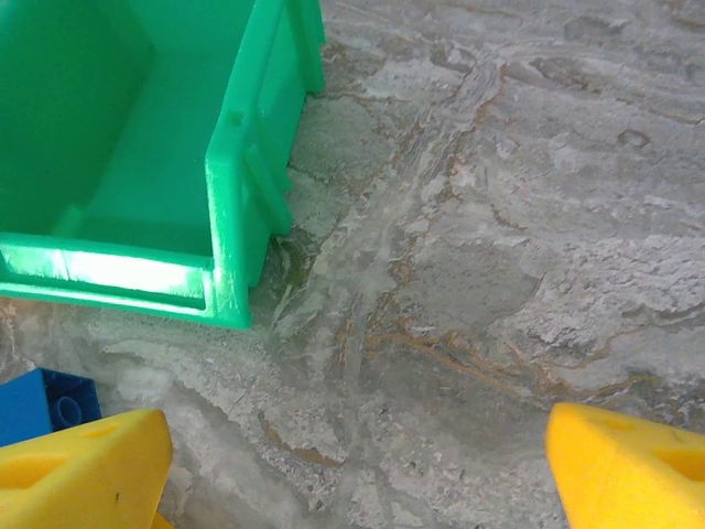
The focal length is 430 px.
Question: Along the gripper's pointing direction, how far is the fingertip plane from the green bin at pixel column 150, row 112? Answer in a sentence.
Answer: Along where the gripper points, the separation between its tips and the green bin at pixel column 150, row 112 is 19.0 centimetres.

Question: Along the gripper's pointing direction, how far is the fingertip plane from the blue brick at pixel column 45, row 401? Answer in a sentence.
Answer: Along where the gripper points, the separation between its tips and the blue brick at pixel column 45, row 401 is 5.1 centimetres.

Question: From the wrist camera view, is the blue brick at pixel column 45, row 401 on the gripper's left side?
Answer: yes

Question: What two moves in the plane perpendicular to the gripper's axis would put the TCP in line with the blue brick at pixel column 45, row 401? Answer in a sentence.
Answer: In gripper coordinates, pointing the fingers straight at the blue brick at pixel column 45, row 401 calls for a shift of 11.4 centimetres left and 4.0 centimetres down.

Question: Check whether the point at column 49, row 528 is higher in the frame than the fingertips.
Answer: No.

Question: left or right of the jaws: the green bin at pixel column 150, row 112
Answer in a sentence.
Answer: With respect to the fingers, the green bin at pixel column 150, row 112 is located on the left.

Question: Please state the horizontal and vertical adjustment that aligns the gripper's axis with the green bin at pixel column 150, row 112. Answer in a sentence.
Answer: The sideways and vertical offset from the gripper's axis to the green bin at pixel column 150, row 112 is 11.7 centimetres left and 4.6 centimetres up.

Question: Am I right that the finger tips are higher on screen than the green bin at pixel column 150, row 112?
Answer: No.

